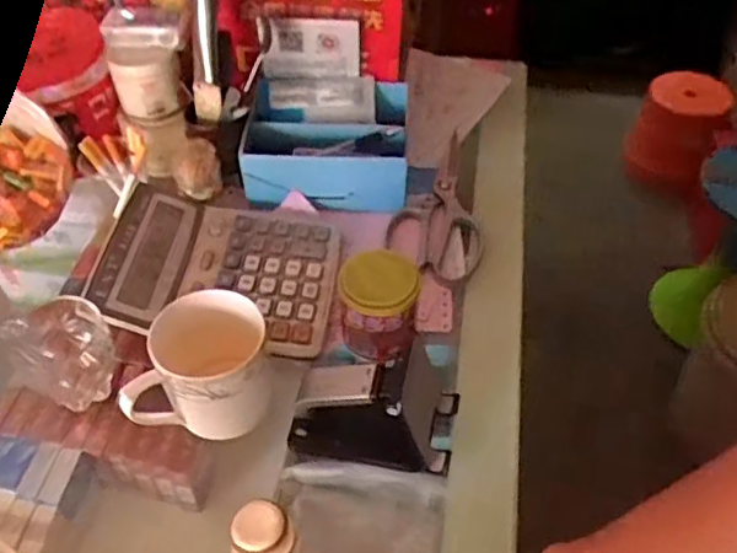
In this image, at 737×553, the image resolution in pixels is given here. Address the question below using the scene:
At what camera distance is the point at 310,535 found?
0.69 m

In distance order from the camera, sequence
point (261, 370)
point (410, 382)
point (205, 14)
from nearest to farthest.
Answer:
point (261, 370)
point (410, 382)
point (205, 14)

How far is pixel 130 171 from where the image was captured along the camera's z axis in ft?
2.25

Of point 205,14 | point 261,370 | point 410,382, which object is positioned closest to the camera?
point 261,370

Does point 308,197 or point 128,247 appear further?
point 308,197

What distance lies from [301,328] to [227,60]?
25.6 centimetres

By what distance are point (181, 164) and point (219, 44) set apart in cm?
11.3

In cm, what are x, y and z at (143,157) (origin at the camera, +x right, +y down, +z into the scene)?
(-21.3, -11.2, 67.8)

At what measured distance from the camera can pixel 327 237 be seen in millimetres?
656

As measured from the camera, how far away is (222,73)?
65.5 cm

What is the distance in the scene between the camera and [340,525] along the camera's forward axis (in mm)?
698

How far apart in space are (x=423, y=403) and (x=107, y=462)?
0.36m

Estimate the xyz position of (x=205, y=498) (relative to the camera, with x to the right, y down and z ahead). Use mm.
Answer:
(-165, 225, 730)

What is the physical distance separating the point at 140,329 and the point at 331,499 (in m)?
0.28

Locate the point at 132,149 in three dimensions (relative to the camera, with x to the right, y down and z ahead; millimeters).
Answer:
(-224, -120, 681)

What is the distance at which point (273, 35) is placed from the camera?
67.8 cm

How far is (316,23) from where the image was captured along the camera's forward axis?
0.68m

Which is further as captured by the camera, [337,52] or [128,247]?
[337,52]

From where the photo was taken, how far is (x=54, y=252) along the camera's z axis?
123.5 cm

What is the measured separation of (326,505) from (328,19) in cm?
47.1

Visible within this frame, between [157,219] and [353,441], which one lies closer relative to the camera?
[353,441]

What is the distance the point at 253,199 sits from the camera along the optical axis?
0.69 metres

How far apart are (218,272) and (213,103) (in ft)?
0.52
